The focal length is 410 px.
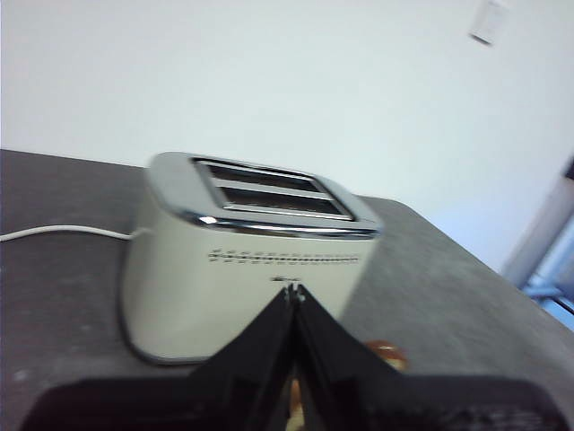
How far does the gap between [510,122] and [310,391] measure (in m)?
1.36

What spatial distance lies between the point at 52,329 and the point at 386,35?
2.801 ft

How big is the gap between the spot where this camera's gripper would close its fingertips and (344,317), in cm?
47.8

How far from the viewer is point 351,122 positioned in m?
1.00

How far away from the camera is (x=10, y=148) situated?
721mm

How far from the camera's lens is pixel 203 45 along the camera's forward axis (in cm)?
76.7

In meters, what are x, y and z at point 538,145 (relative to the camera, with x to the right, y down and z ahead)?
(0.818, -0.237, 1.368)

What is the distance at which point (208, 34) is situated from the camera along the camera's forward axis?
761 millimetres

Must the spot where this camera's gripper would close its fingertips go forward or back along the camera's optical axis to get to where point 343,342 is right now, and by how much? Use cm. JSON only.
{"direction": "back", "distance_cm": 4.1}

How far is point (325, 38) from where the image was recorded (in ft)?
2.83

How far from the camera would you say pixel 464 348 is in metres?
0.62

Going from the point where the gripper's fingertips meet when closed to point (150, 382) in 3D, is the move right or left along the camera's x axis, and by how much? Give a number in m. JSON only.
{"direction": "left", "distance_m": 0.020}

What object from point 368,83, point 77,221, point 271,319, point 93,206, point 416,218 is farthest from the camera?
point 416,218

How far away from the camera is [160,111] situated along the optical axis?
0.80 metres

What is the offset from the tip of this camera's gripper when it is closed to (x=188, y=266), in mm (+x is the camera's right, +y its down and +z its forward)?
(-90, 16, 218)

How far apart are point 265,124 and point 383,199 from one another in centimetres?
44.0

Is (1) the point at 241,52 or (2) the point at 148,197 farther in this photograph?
(1) the point at 241,52

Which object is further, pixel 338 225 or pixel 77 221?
pixel 77 221

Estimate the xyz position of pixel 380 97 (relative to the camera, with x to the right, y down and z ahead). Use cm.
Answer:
(21.3, -29.1, 100.1)

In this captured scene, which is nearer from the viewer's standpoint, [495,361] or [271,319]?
[271,319]

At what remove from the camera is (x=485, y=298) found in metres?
0.80

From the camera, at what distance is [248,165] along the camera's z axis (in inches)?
18.98

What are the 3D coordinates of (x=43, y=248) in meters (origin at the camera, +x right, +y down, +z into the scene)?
(-0.316, 0.041, 0.517)

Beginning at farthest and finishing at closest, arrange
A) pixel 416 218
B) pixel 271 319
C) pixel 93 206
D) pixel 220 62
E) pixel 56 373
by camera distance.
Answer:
pixel 416 218 > pixel 220 62 > pixel 93 206 > pixel 56 373 > pixel 271 319

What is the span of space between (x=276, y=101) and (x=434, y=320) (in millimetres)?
544

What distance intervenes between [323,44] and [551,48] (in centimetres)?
73.1
